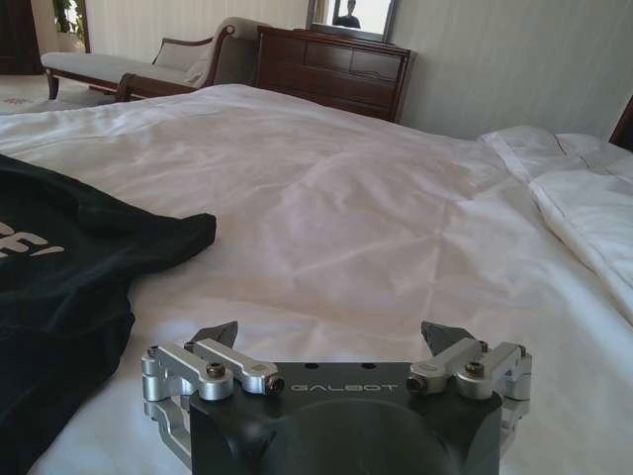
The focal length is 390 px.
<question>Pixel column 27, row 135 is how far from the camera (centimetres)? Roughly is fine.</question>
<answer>roughly 70 centimetres</answer>
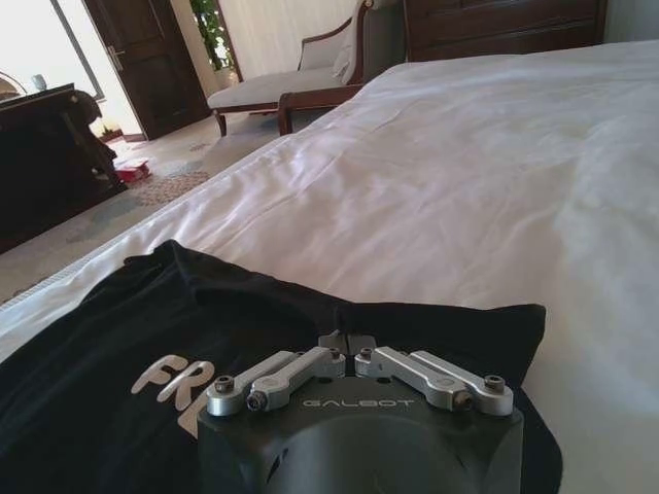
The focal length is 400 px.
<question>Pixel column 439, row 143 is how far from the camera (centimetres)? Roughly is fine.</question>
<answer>roughly 71 centimetres</answer>
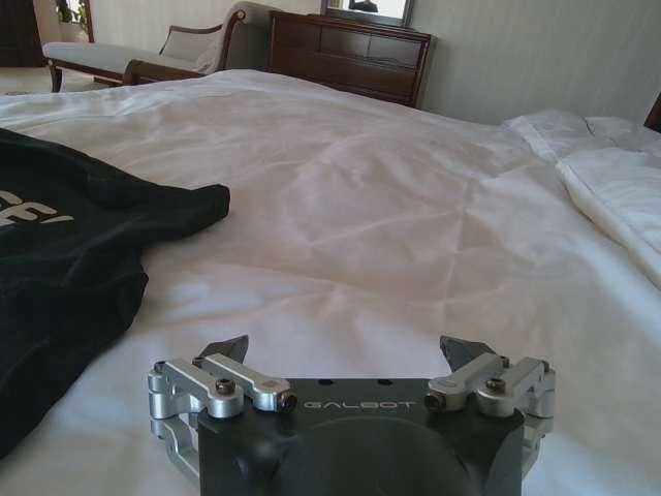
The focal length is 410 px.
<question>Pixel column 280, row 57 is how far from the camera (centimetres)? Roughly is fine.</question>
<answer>roughly 297 centimetres</answer>
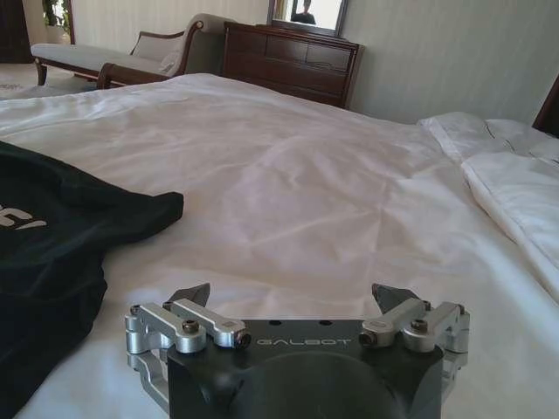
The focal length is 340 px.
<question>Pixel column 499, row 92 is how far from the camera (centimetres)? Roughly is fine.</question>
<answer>roughly 288 centimetres</answer>
